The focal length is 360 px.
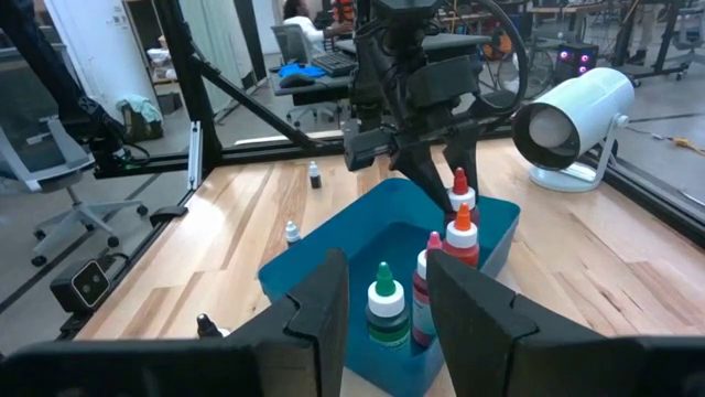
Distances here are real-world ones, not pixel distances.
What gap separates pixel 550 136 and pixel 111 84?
14.519 feet

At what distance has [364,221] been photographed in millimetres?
488

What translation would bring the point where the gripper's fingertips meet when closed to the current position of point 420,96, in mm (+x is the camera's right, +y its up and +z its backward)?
(51, 114, -219)

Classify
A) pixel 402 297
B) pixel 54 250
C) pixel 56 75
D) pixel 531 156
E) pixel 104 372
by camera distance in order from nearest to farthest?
pixel 104 372 < pixel 402 297 < pixel 531 156 < pixel 56 75 < pixel 54 250

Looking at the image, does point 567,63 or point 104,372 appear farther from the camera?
point 567,63

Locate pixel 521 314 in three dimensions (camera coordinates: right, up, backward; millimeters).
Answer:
(31, -21, -65)

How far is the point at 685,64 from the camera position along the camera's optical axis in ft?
12.763

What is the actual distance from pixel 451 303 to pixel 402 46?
0.313 meters

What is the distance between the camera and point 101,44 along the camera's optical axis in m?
3.620

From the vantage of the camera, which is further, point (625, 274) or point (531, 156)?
point (531, 156)

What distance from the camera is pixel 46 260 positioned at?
2.141 metres

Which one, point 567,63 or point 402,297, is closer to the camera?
point 402,297

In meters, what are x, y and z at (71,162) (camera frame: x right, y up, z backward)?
(-1.633, 0.221, -2.042)

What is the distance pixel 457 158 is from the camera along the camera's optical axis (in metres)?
0.371

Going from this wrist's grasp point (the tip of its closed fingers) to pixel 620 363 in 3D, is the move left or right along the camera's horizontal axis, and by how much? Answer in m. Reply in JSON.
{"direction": "right", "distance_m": 0.018}

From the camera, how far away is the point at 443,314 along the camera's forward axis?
89 mm

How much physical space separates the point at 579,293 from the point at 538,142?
0.844 ft

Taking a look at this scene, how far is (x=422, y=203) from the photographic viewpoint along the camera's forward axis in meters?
0.491

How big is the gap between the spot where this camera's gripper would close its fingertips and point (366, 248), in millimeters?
378

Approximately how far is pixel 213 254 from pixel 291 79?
84.7 centimetres

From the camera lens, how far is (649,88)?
3.783 metres

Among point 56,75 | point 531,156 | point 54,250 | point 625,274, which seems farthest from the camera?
point 54,250

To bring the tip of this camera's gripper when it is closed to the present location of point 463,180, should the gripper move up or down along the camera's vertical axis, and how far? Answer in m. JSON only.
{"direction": "up", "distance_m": 0.039}

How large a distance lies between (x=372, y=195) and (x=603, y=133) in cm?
34.3

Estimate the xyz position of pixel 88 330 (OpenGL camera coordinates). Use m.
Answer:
(-0.301, -0.146, -0.401)

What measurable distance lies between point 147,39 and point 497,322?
5.699 m

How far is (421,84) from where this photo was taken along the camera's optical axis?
32.1cm
